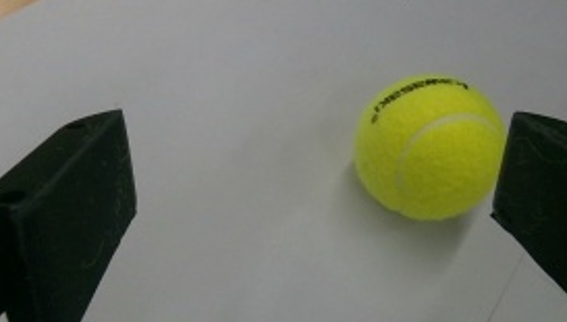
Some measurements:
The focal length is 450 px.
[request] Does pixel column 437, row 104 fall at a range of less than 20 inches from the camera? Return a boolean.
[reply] true
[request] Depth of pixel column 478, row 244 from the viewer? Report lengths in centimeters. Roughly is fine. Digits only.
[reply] 23
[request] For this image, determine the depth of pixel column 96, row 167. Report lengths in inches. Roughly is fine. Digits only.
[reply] 3
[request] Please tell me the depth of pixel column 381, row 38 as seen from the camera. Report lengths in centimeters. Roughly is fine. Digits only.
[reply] 30
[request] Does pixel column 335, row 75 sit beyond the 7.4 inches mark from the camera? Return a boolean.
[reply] true
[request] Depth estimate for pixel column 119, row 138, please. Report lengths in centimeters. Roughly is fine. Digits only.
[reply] 9
